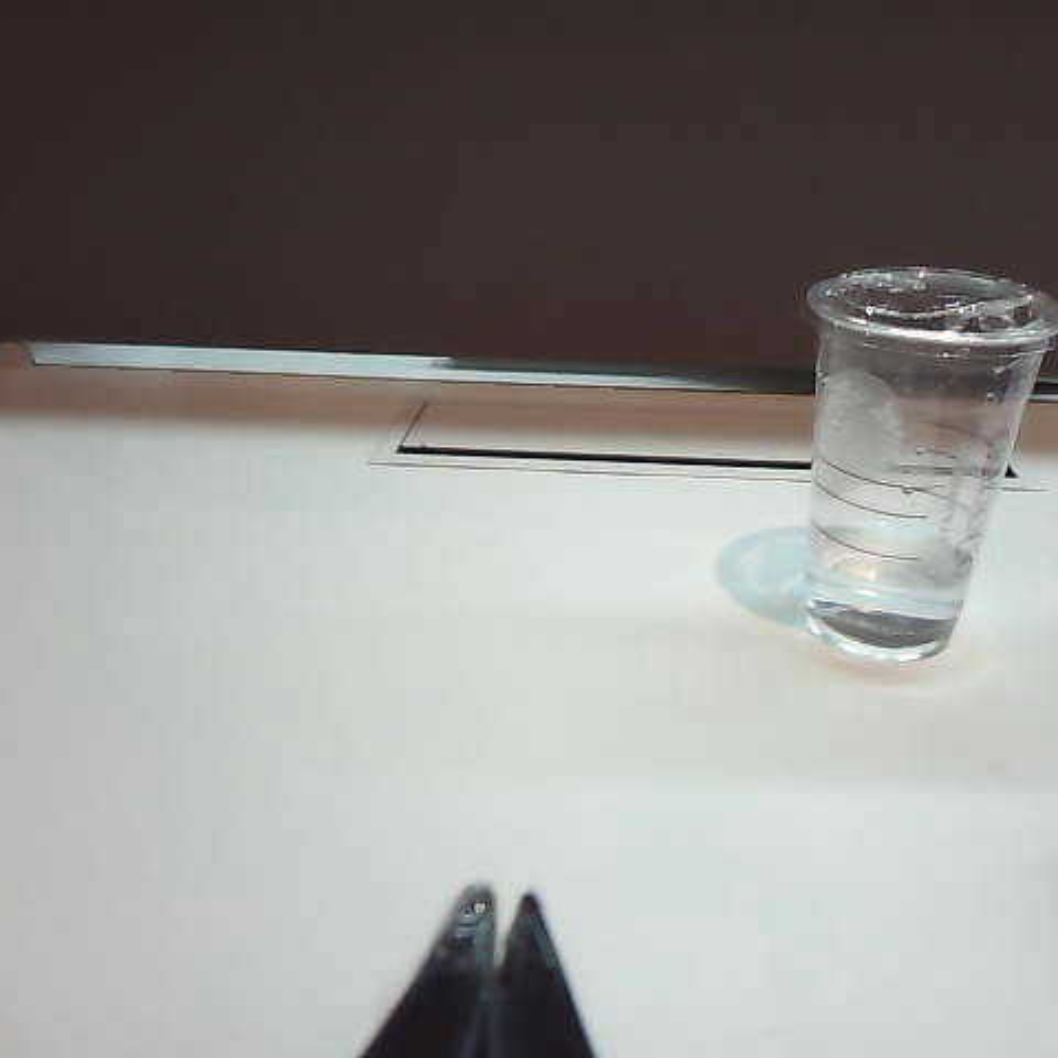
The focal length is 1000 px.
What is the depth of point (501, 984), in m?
0.283
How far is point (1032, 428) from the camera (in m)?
0.692
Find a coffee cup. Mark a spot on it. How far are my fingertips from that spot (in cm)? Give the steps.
Where the fingertips would meet: pixel (502, 932), depth: about 9.5 cm
Coffee cup: pixel (920, 463), depth: about 38.0 cm
Forward = object depth - fingertip depth = 38.0 - 9.5 = 28.5 cm
Right of the fingertips: about 13.0 cm
Down from the fingertips: about -6.4 cm
Total distance = sqrt(forward^2 + right^2 + down^2) = sqrt(28.5^2 + 13.0^2 + (-6.4)^2) = 32.0 cm
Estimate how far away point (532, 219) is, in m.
0.664
